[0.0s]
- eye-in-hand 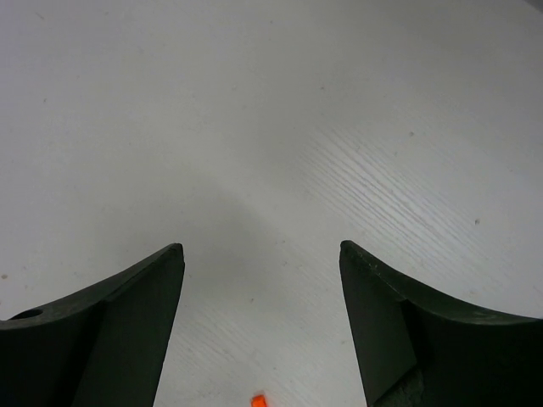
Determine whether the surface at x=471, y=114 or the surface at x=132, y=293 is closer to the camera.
The surface at x=132, y=293.
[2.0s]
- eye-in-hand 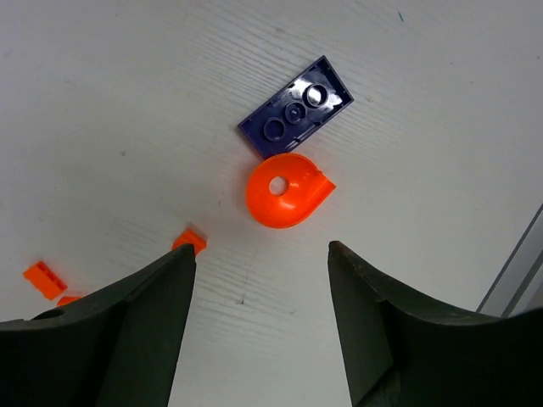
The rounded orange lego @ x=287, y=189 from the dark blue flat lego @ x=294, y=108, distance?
Roughly 4.8 centimetres.
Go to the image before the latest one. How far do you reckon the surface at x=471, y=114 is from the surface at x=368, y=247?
That's roughly 14.3 centimetres.
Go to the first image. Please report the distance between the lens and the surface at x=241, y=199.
That's 29.9 centimetres.
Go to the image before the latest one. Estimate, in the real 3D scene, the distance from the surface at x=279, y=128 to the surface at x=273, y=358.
My estimate is 20.4 centimetres.
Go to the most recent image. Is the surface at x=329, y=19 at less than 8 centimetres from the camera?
no
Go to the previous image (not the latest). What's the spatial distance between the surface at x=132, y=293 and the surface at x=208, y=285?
I get 21.3 centimetres.
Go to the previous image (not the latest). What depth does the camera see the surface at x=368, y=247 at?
Depth: 28.9 centimetres.
